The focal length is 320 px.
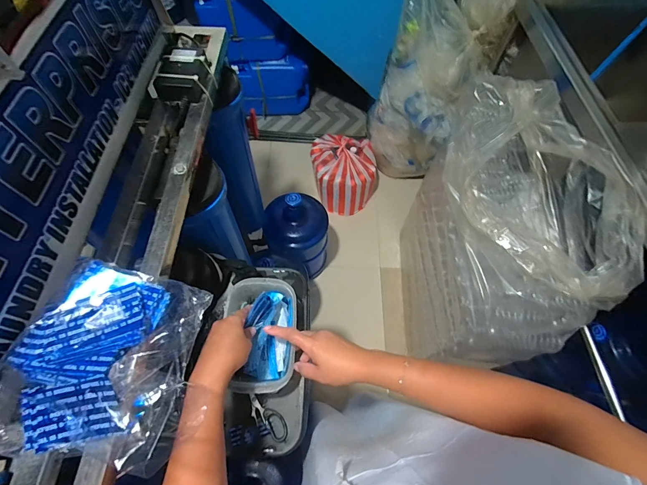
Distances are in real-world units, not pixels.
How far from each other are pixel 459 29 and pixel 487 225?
32.18 inches

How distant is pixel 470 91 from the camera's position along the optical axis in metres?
0.860

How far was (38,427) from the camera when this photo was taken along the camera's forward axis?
28.6 centimetres

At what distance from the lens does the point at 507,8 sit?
1.036 m

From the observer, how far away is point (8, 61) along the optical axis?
29.3 cm

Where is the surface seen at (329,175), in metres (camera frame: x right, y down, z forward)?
(0.030, -0.316, 1.487)

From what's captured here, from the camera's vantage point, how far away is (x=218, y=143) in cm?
71.4

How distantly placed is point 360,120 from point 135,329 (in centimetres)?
187.3

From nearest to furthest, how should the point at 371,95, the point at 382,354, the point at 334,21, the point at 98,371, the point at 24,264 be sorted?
the point at 98,371 < the point at 24,264 < the point at 382,354 < the point at 334,21 < the point at 371,95

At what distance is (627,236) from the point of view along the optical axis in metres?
0.636

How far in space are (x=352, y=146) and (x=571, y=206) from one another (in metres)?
0.974

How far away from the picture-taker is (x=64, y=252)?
15.33 inches

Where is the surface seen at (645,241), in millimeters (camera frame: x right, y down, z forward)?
(645, -1, 633)

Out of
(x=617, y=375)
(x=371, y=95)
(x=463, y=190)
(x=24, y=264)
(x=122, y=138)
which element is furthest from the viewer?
(x=371, y=95)

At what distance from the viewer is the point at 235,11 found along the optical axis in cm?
148.3

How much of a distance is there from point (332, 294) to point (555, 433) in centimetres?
124.3

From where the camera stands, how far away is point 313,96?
2.051m

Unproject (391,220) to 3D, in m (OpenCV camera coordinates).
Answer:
(0.355, -0.116, 1.641)

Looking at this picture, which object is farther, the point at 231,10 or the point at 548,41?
the point at 231,10

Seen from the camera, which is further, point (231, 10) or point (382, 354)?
point (231, 10)

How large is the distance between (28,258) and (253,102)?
173.3cm

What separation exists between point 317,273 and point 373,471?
3.849 ft

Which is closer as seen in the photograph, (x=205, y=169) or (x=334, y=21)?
(x=205, y=169)
